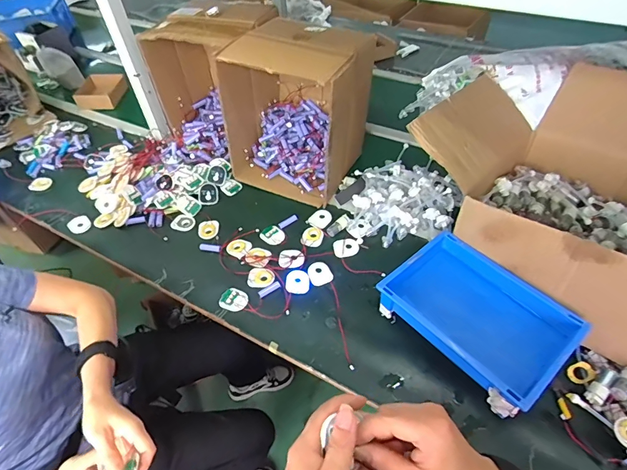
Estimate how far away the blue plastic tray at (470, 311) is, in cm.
74.2
